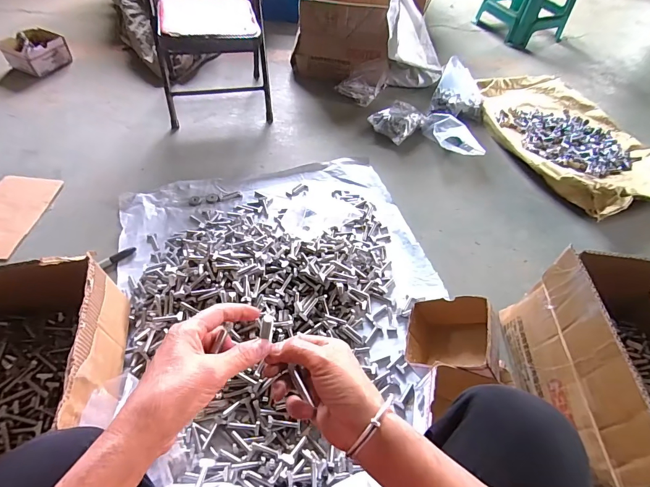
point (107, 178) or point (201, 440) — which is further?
point (107, 178)

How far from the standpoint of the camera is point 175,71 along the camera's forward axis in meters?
1.297

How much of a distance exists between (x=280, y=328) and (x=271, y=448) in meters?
0.205

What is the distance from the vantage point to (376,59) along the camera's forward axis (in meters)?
1.280

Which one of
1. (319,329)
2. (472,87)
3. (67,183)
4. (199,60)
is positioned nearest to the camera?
(319,329)

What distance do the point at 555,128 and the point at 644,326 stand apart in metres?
0.831

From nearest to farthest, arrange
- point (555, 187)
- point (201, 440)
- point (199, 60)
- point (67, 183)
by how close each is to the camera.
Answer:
point (201, 440) < point (67, 183) < point (555, 187) < point (199, 60)

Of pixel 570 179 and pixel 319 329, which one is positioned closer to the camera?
pixel 319 329

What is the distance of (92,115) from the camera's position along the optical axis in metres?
1.142

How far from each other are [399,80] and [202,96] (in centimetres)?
75.1

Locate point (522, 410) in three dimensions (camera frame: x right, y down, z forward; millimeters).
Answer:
(177, 149, 317)

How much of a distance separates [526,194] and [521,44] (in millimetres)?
1073

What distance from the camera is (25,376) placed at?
57.1cm

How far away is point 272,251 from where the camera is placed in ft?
2.574

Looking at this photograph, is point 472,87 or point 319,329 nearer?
point 319,329

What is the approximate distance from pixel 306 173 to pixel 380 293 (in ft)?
1.437

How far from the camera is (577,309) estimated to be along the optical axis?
557mm

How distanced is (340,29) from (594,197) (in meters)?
0.976

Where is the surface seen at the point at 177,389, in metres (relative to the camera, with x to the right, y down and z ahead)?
(-0.101, 0.100, 0.241)

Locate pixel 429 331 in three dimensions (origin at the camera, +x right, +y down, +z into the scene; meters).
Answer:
(0.213, 0.179, 0.717)

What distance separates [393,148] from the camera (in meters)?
1.142

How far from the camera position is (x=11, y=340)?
2.048 ft

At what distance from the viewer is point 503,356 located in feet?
2.458
